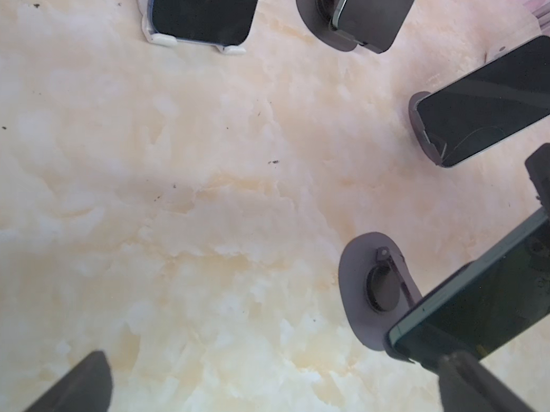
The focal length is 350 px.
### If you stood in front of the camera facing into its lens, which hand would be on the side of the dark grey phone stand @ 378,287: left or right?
left

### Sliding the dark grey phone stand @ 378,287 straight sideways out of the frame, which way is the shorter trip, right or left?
right

